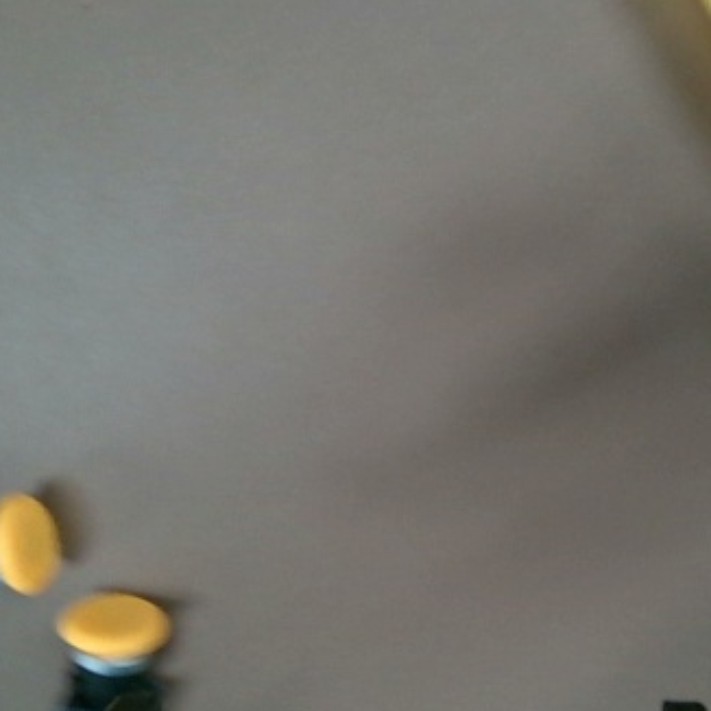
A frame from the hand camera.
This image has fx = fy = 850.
[INFO] length estimate for the yellow button located at (112, 627) (millimeters): 42
[INFO] the yellow button located at (112, 627) depth estimate (millimeters): 337
